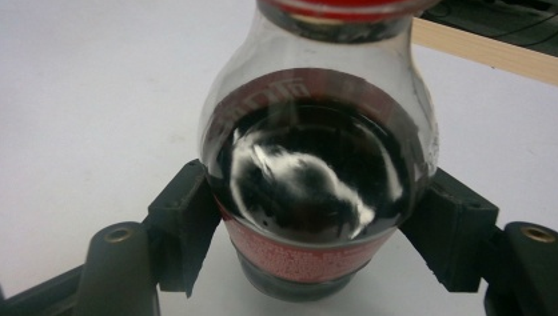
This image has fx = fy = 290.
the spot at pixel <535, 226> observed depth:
0.07 m
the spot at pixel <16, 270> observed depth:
0.16 m
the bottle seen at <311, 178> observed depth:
0.07 m
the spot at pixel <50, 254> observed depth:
0.17 m
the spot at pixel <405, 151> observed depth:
0.07 m
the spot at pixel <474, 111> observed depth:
0.24 m
